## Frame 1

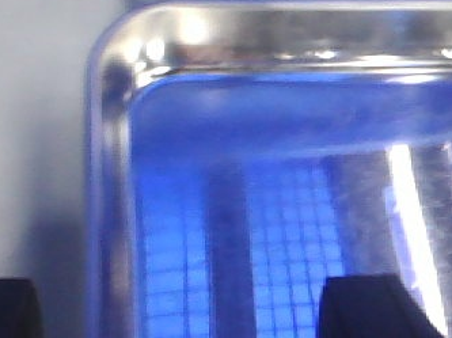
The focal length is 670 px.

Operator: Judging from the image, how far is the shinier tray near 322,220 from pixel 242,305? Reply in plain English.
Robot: The shinier tray near 322,220 and pixel 242,305 sit about 36 mm from each other.
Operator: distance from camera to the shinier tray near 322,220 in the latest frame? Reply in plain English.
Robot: The camera depth at the shinier tray near 322,220 in the latest frame is 205 mm.
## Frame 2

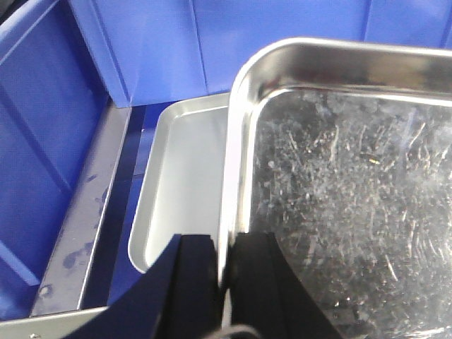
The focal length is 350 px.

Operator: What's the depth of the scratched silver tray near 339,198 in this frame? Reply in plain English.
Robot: In camera coordinates, the scratched silver tray near 339,198 has a depth of 167 mm.
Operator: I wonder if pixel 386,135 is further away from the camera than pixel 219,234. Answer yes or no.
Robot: yes
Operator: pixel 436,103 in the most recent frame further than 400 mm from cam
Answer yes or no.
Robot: no
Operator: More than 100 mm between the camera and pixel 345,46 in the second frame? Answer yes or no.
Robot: yes
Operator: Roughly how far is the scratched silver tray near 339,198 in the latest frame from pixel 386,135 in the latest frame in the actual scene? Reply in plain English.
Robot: The distance separating the scratched silver tray near 339,198 in the latest frame and pixel 386,135 in the latest frame is roughly 42 mm.
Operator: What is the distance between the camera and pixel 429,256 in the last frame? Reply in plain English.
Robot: Pixel 429,256 in the last frame has a depth from the camera of 160 mm.
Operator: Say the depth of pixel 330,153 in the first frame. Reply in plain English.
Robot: From the lens, pixel 330,153 in the first frame is about 213 mm away.
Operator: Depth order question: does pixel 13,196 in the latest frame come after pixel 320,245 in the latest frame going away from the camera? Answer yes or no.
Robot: yes
